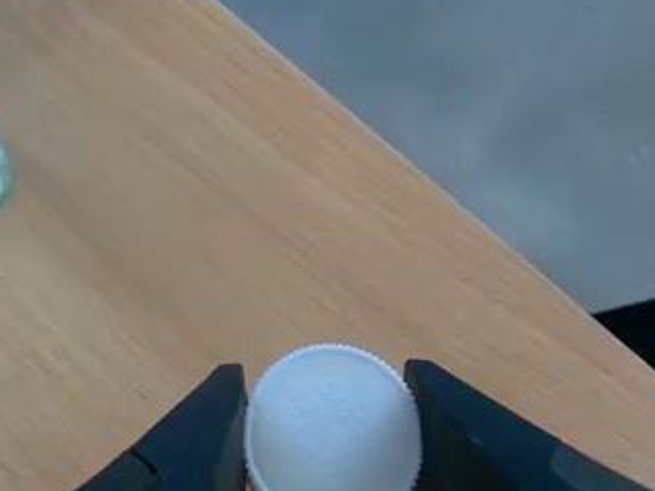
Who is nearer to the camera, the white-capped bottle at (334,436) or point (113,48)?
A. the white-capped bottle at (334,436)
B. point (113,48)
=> A
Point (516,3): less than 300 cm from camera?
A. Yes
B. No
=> A
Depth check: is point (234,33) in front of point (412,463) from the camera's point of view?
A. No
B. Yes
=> A
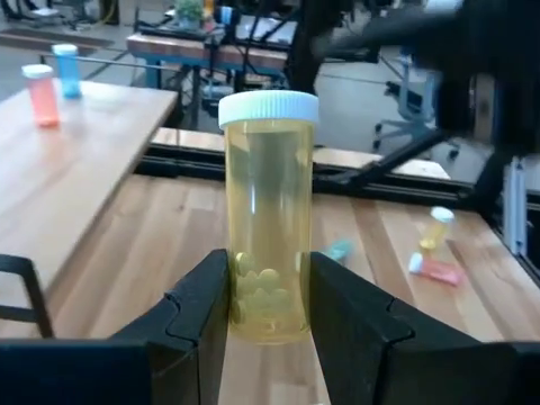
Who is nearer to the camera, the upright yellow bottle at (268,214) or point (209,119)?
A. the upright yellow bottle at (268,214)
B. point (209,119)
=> A
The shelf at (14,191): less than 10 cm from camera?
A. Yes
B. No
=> B
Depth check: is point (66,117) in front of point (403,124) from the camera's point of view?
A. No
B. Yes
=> B
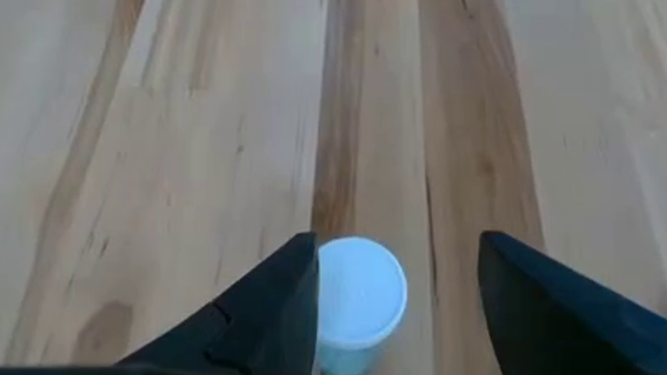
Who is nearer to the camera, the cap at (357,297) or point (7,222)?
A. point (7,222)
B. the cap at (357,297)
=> B
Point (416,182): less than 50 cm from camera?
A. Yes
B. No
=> A
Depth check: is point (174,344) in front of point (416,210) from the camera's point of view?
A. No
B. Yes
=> B
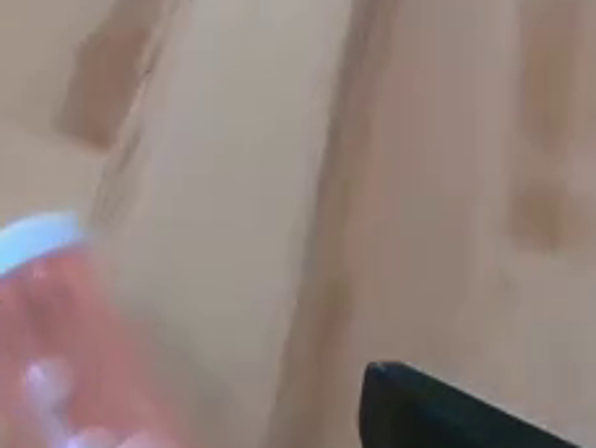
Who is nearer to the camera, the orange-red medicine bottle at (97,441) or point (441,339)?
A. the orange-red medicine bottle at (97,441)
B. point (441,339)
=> A
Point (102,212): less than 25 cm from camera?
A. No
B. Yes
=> B
